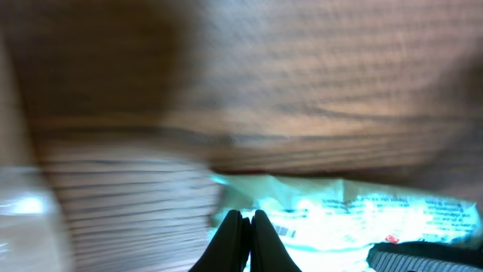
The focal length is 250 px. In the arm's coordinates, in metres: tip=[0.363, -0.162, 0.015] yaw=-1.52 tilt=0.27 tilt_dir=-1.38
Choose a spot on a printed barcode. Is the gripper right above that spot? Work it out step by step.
Printed barcode: at (287, 233)
Going straight down, the gripper lands at: (229, 194)
Offset right in the image ≈ 0.023 m
Offset up in the image ≈ -0.013 m
Image right, in the arm's axes = (cos(yaw), sin(yaw)) = (cos(-1.52), sin(-1.52)) = (0.051, -0.999)
Image up, in the arm's axes = (-sin(yaw), cos(yaw)) = (0.999, 0.051)
Move = offset right × image right + offset up × image up = 0.023 × (0.051, -0.999) + (-0.013) × (0.999, 0.051) = (-0.012, -0.024) m
Target = tip + move = (0.363, -0.162) + (-0.012, -0.024) = (0.351, -0.186) m
Distance to move = √((-0.012)² + (-0.024)²) = 0.027 m
Lined up (within 0.02 m)? 0.027 ≥ 0.02, so no
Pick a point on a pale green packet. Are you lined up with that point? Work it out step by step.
Pale green packet: at (334, 215)
Going straight down, the gripper lands at: (229, 194)
Offset right in the image ≈ 0.042 m
Offset up in the image ≈ -0.004 m
Image right, in the arm's axes = (cos(yaw), sin(yaw)) = (cos(-1.52), sin(-1.52)) = (0.051, -0.999)
Image up, in the arm's axes = (-sin(yaw), cos(yaw)) = (0.999, 0.051)
Move = offset right × image right + offset up × image up = 0.042 × (0.051, -0.999) + (-0.004) × (0.999, 0.051) = (-0.002, -0.042) m
Target = tip + move = (0.363, -0.162) + (-0.002, -0.042) = (0.361, -0.204) m
Distance to move = √((-0.002)² + (-0.042)²) = 0.042 m
Lined up (within 0.02 m)? 0.042 ≥ 0.02, so no
